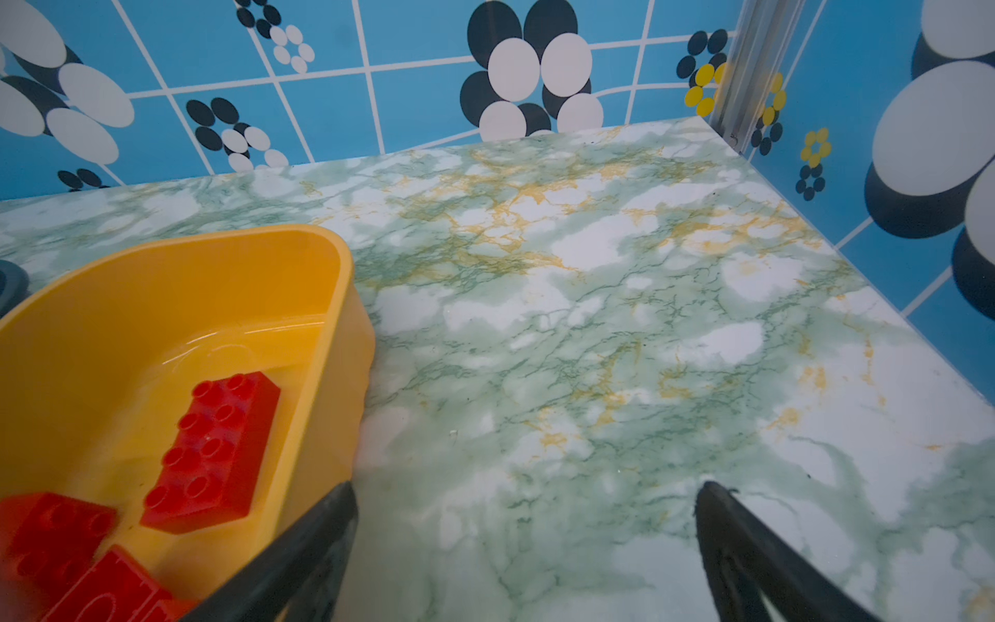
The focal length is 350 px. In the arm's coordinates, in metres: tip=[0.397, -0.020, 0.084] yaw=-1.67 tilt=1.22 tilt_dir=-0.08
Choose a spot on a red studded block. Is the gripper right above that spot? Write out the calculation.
Red studded block: pixel (205, 486)
Spot straight below the gripper: (528, 555)
Offset right in the image ≈ -0.136 m
Offset up in the image ≈ 0.020 m
Image right, in the arm's axes = (cos(yaw), sin(yaw)) = (cos(-1.67), sin(-1.67)) = (-0.099, -0.995)
Image up, in the arm's axes = (-sin(yaw), cos(yaw)) = (0.995, -0.099)
Move = offset right × image right + offset up × image up = -0.136 × (-0.099, -0.995) + 0.020 × (0.995, -0.099) = (0.033, 0.133) m
Target = tip + move = (0.397, -0.020) + (0.033, 0.133) = (0.430, 0.113) m
Distance to move = √(0.033² + 0.133²) = 0.137 m
Lined up (within 0.02 m)? 0.137 ≥ 0.02, so no
